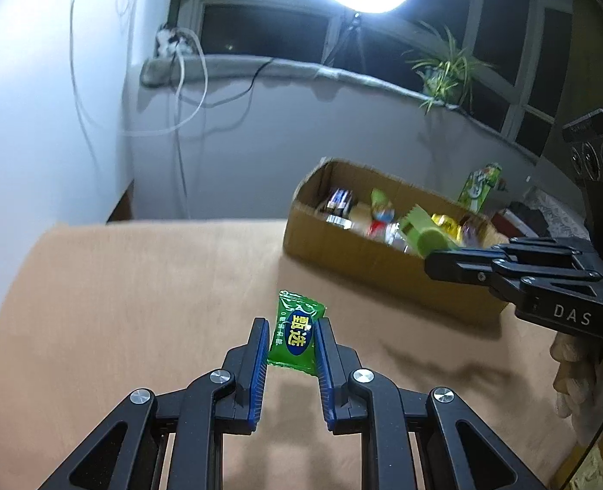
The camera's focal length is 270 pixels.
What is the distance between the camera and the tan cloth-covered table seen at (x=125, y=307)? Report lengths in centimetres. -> Its depth is about 18.8cm.
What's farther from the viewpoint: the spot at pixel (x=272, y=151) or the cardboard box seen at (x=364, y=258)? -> My answer is the spot at pixel (x=272, y=151).
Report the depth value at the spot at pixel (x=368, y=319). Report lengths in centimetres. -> It's roughly 23.2cm from the lens.
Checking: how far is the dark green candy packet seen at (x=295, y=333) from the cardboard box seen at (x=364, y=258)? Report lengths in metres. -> About 0.145m, straight-line.
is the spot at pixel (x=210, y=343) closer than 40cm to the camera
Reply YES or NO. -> YES
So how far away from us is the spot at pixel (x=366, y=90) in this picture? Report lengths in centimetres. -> 59.6cm.
